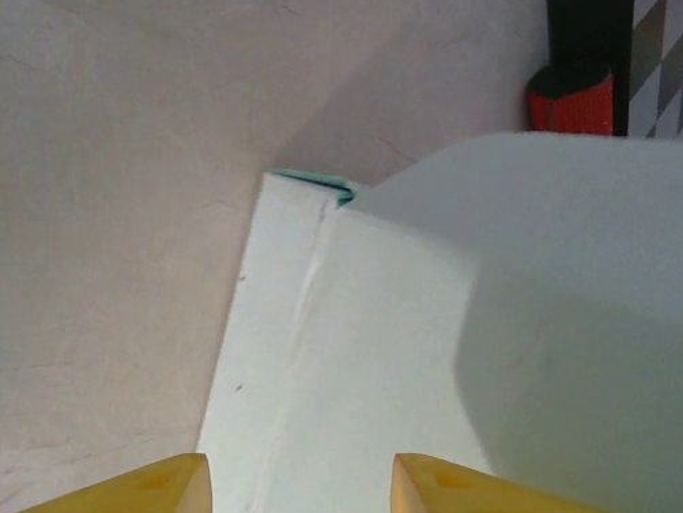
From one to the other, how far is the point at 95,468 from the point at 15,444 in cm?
2.9

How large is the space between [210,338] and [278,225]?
0.05 metres

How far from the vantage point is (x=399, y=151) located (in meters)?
0.23

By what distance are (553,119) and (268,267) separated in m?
0.19

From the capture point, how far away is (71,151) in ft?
0.43

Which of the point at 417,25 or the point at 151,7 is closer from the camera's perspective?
the point at 151,7

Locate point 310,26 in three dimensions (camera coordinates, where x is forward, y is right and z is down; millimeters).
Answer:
(178, -10, -75)

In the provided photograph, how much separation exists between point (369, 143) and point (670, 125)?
251 mm

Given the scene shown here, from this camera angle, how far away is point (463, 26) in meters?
0.24

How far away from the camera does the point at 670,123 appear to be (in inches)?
14.19

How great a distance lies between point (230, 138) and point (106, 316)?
0.216ft

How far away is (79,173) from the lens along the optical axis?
13.4 centimetres

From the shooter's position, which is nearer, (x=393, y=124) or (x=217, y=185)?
(x=217, y=185)

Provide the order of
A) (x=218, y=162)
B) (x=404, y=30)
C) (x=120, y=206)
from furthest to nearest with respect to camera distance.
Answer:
1. (x=404, y=30)
2. (x=218, y=162)
3. (x=120, y=206)

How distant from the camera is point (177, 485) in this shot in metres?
0.07

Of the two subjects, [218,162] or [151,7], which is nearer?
[151,7]

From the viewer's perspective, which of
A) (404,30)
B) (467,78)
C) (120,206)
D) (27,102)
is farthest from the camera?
(467,78)

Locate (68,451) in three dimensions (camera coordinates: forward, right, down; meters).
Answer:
(0.152, -0.082, 0.059)

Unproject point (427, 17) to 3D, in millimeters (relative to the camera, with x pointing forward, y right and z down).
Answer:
(220, 34, -95)

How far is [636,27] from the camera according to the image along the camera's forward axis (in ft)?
0.90

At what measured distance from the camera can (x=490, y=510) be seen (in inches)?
2.78

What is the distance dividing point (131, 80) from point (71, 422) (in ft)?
0.33

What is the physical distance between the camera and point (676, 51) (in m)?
0.33
